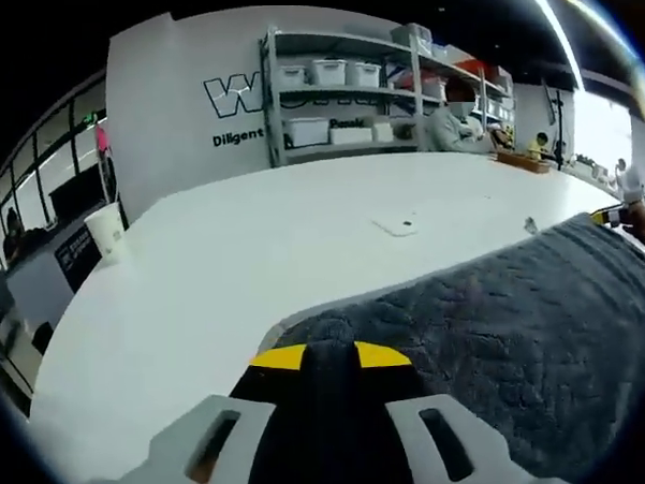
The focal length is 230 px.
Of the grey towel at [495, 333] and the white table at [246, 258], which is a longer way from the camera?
The white table
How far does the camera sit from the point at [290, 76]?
62.6 in
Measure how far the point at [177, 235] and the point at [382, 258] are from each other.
11.8 in
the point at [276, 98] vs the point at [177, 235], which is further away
The point at [276, 98]
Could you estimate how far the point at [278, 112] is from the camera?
61.6 in
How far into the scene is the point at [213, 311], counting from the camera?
6.2 in
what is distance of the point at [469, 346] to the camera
4.0 in
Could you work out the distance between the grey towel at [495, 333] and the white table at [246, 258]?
8.9 in
